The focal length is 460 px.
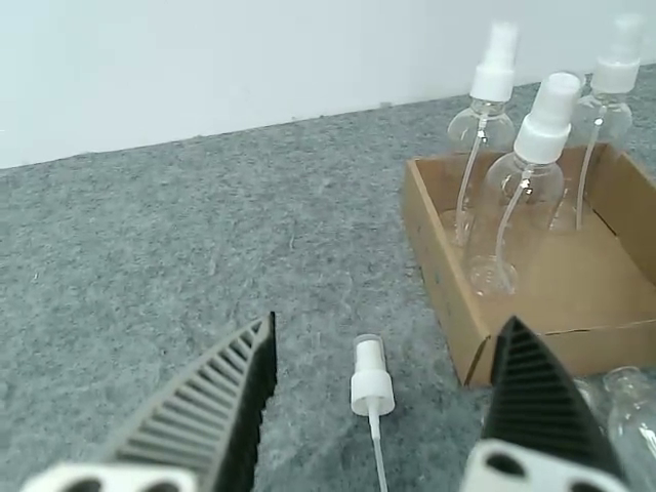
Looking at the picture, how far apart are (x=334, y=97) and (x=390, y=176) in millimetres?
156

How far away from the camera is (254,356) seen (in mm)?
105

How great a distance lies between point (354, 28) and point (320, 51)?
0.138ft

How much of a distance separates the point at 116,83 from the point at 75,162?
91mm

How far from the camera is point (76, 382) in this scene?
28.2 centimetres

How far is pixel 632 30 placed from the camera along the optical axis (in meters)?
0.293

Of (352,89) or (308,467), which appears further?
(352,89)

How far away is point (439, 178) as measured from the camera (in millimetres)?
362

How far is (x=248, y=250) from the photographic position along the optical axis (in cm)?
36.2

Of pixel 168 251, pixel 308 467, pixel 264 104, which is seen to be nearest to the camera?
pixel 308 467

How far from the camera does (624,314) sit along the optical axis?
0.322 m

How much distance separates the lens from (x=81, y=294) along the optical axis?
1.098ft

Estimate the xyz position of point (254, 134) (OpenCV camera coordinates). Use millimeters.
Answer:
(-75, -119, 479)

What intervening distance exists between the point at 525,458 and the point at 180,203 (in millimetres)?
377

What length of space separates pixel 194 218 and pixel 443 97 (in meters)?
0.338

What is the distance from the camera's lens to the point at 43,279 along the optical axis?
0.347 metres

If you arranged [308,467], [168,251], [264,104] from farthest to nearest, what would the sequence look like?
[264,104], [168,251], [308,467]

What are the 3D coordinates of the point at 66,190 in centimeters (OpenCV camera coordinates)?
(-23.9, -5.4, 42.7)

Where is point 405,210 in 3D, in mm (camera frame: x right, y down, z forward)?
(63, -31, 370)

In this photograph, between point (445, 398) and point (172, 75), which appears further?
point (172, 75)

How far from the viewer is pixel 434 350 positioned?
0.966 ft

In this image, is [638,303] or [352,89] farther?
[352,89]

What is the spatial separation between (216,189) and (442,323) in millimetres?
235
